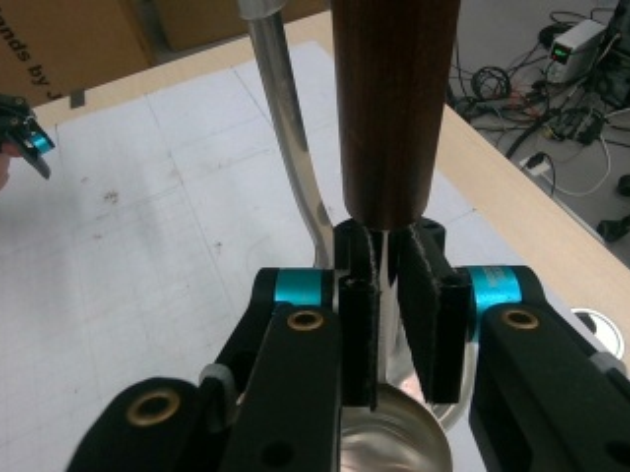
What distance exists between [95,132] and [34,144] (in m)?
0.24

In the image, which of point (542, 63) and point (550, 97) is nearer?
point (550, 97)

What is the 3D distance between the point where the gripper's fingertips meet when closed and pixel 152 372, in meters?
0.31

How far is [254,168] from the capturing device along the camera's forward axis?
19.60 inches

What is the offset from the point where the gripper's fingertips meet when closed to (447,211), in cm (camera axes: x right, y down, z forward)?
(11.9, -3.1, 31.3)

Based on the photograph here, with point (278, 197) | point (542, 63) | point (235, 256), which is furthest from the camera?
point (542, 63)

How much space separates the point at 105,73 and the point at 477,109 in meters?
1.21

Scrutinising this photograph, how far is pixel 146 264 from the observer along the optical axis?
0.43 m

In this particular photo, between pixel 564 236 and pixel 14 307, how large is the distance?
541 millimetres

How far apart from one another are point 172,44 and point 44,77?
2.204 feet

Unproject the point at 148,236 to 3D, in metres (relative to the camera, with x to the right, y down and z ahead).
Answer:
(-0.172, 0.001, 0.456)

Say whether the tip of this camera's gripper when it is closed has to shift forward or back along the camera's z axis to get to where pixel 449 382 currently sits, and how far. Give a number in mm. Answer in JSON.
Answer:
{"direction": "back", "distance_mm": 32}

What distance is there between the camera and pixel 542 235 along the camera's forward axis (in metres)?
0.42

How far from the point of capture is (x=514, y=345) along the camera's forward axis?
6.0 cm

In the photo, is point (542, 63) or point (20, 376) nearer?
point (20, 376)

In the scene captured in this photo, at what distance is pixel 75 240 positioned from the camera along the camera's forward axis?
18.35 inches

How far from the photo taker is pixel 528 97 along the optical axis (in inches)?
56.72

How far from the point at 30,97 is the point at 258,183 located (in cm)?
120.3

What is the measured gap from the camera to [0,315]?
421 mm

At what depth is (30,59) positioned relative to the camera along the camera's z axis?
125.4 centimetres

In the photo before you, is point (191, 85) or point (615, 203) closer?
point (191, 85)

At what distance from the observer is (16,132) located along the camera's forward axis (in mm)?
350

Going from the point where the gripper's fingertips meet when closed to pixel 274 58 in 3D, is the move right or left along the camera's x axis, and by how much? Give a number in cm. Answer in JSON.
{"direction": "left", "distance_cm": 3.2}

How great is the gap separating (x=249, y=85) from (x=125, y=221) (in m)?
0.26

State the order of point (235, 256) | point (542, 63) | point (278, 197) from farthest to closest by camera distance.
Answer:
point (542, 63) → point (278, 197) → point (235, 256)

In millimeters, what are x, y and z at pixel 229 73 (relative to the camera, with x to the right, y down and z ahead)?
(-122, -233, 620)

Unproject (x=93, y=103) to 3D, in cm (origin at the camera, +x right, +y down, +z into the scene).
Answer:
(-32.1, -19.4, 64.0)
